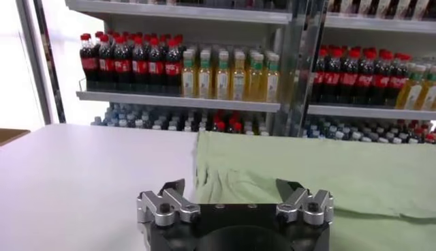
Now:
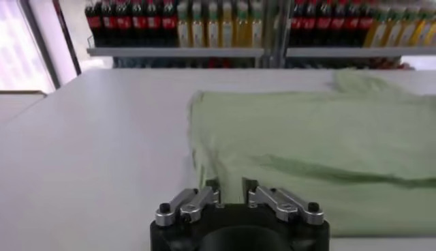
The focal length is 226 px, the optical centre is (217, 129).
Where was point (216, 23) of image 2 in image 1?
[226, 73]
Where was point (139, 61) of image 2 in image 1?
[137, 108]
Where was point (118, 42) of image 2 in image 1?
[113, 87]
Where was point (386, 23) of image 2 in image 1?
[421, 84]
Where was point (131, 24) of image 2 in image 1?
[129, 68]
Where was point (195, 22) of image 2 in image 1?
[203, 70]
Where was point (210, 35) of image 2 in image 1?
[219, 85]
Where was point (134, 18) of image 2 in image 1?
[134, 62]
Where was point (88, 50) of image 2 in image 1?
[78, 93]
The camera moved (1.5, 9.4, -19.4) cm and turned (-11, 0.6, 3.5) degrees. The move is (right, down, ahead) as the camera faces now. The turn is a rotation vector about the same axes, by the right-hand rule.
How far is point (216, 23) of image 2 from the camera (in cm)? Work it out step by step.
Same point in image 1: (226, 73)
Lens distortion: small
Corrected for the turn = (226, 73) rotated by (11, -0.6, -3.5) degrees = (219, 24)
Parallax in x = 219 - 216 = 3 px, too small to triangulate
Depth by eye ≈ 108.2 cm
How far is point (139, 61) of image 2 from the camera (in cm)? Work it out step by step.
Same point in image 1: (137, 108)
Lens distortion: small
Corrected for the turn = (137, 108) rotated by (11, -0.6, -3.5) degrees = (129, 68)
Parallax in x = 129 - 139 = -10 px
Pixels from centre = 129 - 217 = -88 px
Depth = (focal length × move right - pixels from centre × move ahead) / parallax = (226 × 1.5 - (-88) × (-19.4)) / (-10) = (339 - 1707.2) / (-10) = -1368.2 / (-10) = 136.8 cm
